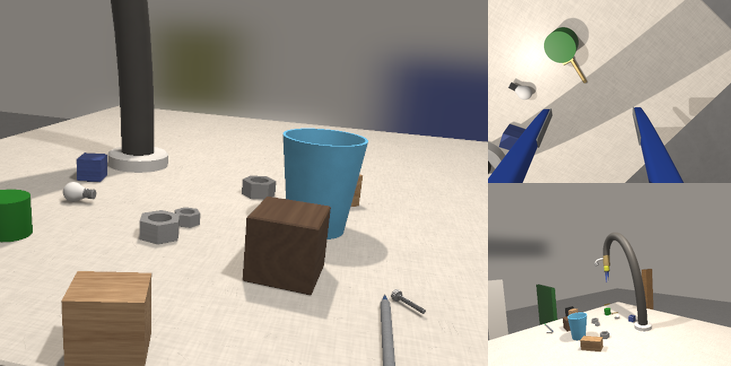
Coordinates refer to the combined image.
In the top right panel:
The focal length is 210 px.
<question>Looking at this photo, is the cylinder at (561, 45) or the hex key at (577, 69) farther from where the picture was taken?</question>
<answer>hex key</answer>
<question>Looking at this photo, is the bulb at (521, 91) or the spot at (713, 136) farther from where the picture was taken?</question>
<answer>spot at (713, 136)</answer>
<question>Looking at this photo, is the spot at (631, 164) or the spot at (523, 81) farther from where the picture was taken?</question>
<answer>spot at (631, 164)</answer>
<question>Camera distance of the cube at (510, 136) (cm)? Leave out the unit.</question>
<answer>37</answer>
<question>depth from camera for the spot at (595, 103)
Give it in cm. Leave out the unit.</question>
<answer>38</answer>
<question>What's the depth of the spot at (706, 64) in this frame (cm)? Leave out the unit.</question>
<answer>36</answer>
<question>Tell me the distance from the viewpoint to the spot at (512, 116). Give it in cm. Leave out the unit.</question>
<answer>39</answer>
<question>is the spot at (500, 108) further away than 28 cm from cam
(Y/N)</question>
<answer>Y</answer>
